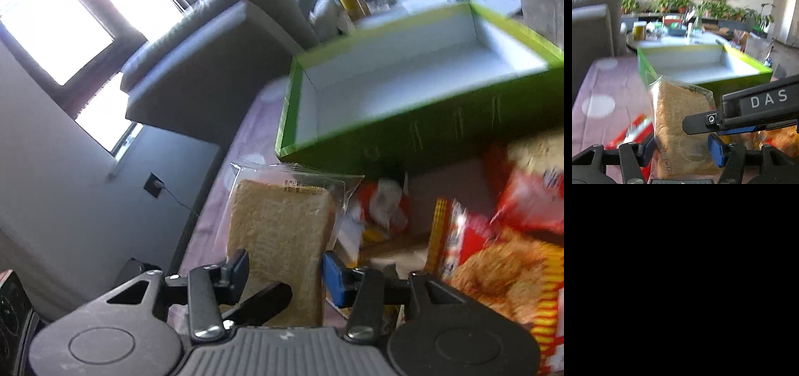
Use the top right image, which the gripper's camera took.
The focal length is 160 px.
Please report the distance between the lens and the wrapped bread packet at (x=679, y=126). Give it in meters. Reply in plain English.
The wrapped bread packet at (x=679, y=126) is at a depth of 0.134 m.
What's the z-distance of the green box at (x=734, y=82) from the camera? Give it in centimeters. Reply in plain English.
The green box at (x=734, y=82) sits 31.1 cm from the camera.
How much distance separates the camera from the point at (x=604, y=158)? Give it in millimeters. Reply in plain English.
In camera coordinates, the point at (x=604, y=158) has a depth of 81 mm.
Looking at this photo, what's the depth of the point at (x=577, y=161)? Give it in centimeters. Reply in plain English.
Relative to the camera, the point at (x=577, y=161) sits at a depth of 6.7 cm.
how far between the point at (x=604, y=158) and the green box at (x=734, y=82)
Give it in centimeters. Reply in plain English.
Straight-line distance, the point at (x=604, y=158) to the green box at (x=734, y=82): 28.0 cm.
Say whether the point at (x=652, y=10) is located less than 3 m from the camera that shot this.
Yep.
